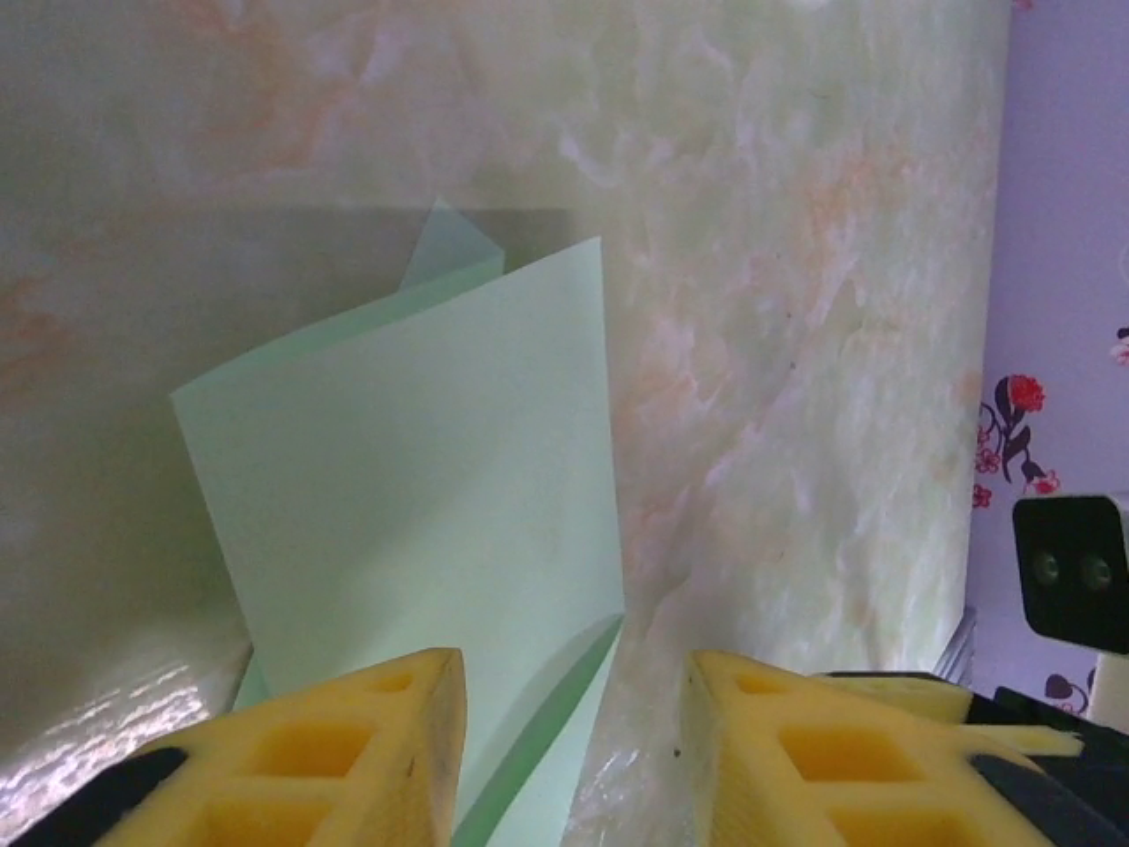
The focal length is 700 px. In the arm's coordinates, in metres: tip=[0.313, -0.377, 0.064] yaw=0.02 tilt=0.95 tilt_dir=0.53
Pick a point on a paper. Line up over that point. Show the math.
Paper: pixel (401, 459)
Spot straight below the gripper: (378, 569)
Offset right in the image ≈ 0.005 m
Offset up in the image ≈ 0.019 m
Image right, in the arm's axes = (cos(yaw), sin(yaw)) = (cos(0.02), sin(0.02)) = (1.000, 0.020)
Image up, in the arm's axes = (-sin(yaw), cos(yaw)) = (-0.020, 1.000)
Move = offset right × image right + offset up × image up = 0.005 × (1.000, 0.020) + 0.019 × (-0.020, 1.000) = (0.005, 0.019) m
Goal = tip + move = (0.313, -0.377) + (0.005, 0.019) = (0.318, -0.358) m
Length of the move = √(0.005² + 0.019²) = 0.01965 m
Already lined up (within 0.02 m)? 0.01965 < 0.02, so yes
